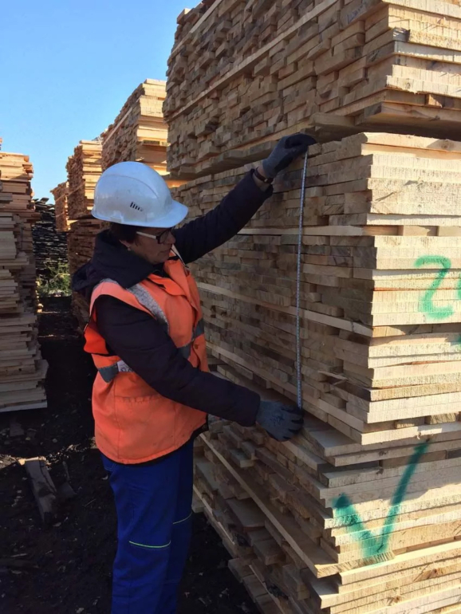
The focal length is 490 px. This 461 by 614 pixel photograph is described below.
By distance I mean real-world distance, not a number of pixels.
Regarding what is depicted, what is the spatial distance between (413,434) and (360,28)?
5.83 feet

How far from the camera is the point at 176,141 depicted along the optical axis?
4488 millimetres

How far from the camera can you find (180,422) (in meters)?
2.69

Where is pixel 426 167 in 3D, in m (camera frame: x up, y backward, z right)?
(0.58, -2.00, 0.81)

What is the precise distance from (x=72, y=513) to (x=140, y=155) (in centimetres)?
426

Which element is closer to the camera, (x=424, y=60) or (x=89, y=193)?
(x=424, y=60)

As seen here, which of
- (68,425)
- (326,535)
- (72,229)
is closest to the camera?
(326,535)

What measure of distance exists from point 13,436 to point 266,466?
14.5ft

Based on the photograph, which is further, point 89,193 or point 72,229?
point 72,229

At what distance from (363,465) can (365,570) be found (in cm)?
51

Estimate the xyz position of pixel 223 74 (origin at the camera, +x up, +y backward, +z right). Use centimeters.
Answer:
(160, -335, -5)

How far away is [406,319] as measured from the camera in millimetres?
2018

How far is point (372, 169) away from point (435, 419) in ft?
3.87

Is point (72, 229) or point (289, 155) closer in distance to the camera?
point (289, 155)

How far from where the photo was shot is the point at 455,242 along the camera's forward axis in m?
2.05

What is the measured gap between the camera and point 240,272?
3.12 meters

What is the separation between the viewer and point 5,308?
6.26 meters

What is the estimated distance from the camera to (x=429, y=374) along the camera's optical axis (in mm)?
2150

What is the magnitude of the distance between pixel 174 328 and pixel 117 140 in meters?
5.91

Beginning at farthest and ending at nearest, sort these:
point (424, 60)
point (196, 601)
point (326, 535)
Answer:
point (196, 601) → point (326, 535) → point (424, 60)

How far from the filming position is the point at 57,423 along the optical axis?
21.5 ft

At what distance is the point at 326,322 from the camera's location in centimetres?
223

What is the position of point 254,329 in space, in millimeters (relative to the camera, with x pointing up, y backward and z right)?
(-140, -2988, 150)
